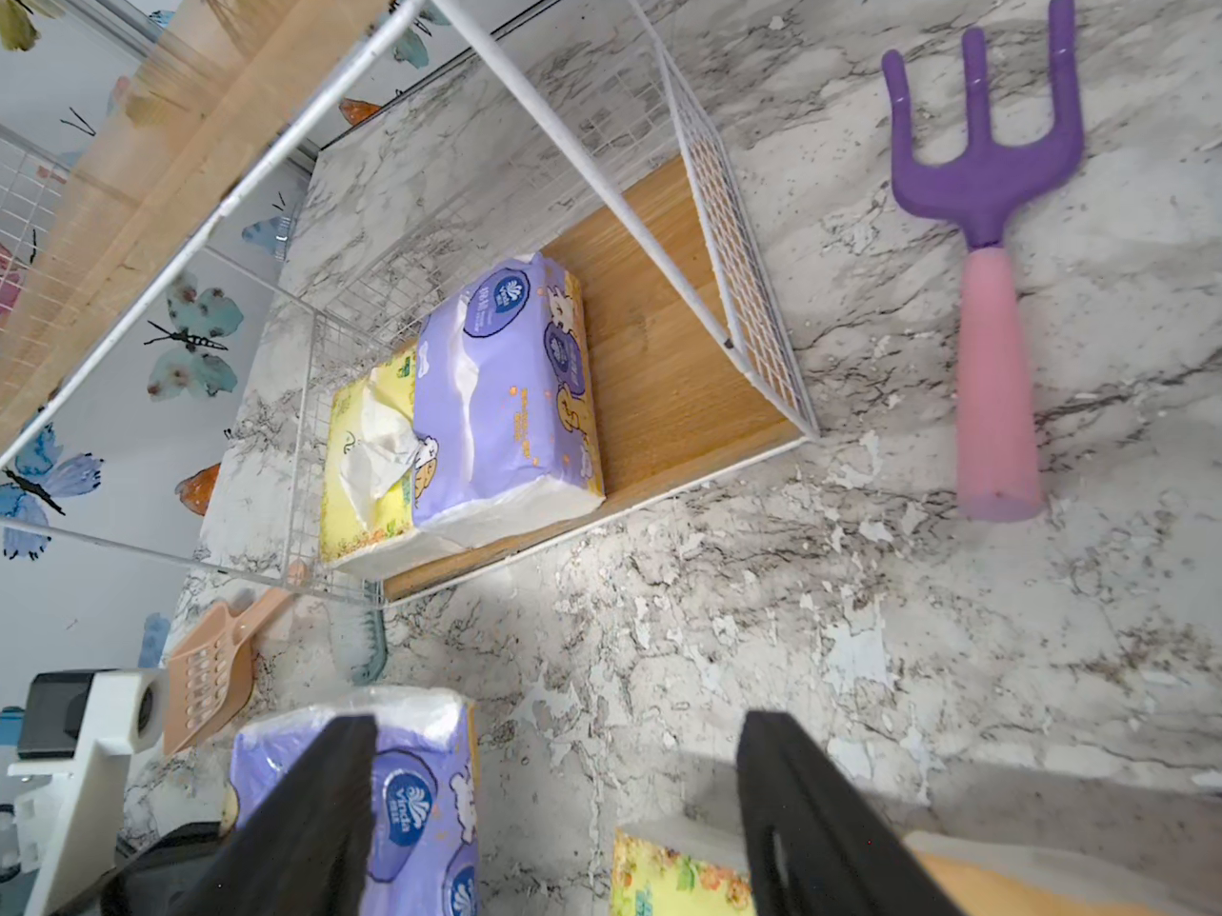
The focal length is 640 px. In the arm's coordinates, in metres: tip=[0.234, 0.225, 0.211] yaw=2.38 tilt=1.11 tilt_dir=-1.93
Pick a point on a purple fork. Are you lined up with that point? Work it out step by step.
Purple fork: at (970, 192)
Where the gripper would land, going straight down: (890, 772)
Offset right in the picture ≈ 0.086 m
Offset up in the picture ≈ 0.209 m
Picture right, in the arm's axes = (cos(yaw), sin(yaw)) = (cos(2.38), sin(2.38)) = (-0.724, 0.690)
Picture up, in the arm's axes = (-sin(yaw), cos(yaw)) = (-0.690, -0.724)
Move = offset right × picture right + offset up × picture up = 0.086 × (-0.724, 0.690) + 0.209 × (-0.690, -0.724) = (-0.206, -0.092) m
New position = tip + move = (0.234, 0.225) + (-0.206, -0.092) = (0.028, 0.133) m
Distance to move = √((-0.206)² + (-0.092)²) = 0.226 m
Lined up (within 0.02 m)? 0.226 ≥ 0.02, so no
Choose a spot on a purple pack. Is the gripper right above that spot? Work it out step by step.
Purple pack: at (507, 466)
Where the gripper would land, going straight down: (890, 772)
Offset right in the picture ≈ -0.127 m
Offset up in the picture ≈ 0.121 m
Picture right, in the arm's axes = (cos(yaw), sin(yaw)) = (cos(2.38), sin(2.38)) = (-0.724, 0.690)
Picture up, in the arm's axes = (-sin(yaw), cos(yaw)) = (-0.690, -0.724)
Move = offset right × picture right + offset up × picture up = -0.127 × (-0.724, 0.690) + 0.121 × (-0.690, -0.724) = (0.008, -0.175) m
New position = tip + move = (0.234, 0.225) + (0.008, -0.175) = (0.242, 0.050) m
Distance to move = √(0.008² + (-0.175)²) = 0.175 m
Lined up (within 0.02 m)? 0.175 ≥ 0.02, so no
